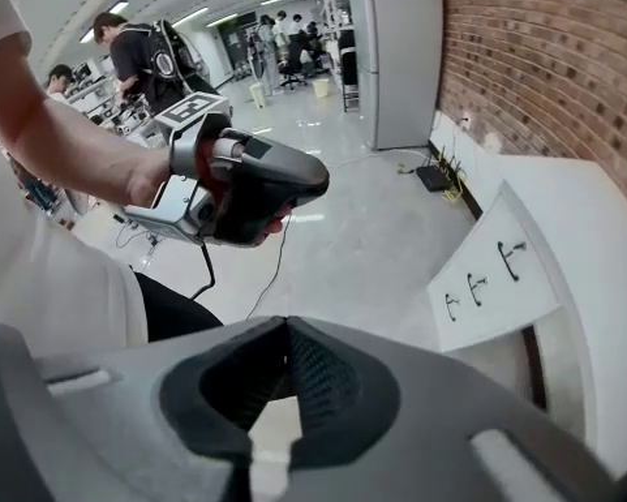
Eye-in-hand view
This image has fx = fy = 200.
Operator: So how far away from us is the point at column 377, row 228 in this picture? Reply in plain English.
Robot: The point at column 377, row 228 is at a depth of 3.9 feet.
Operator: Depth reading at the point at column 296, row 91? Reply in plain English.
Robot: The range from the camera to the point at column 296, row 91 is 9.9 feet.
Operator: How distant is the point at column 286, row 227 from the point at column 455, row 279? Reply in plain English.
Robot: The point at column 455, row 279 and the point at column 286, row 227 sit about 3.2 feet from each other.
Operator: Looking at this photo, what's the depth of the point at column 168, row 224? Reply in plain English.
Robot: In this image, the depth of the point at column 168, row 224 is roughly 0.4 feet.
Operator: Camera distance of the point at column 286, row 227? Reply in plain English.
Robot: The camera depth at the point at column 286, row 227 is 4.3 feet.
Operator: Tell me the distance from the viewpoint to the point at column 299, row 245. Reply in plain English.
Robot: The distance from the camera to the point at column 299, row 245 is 4.0 feet.
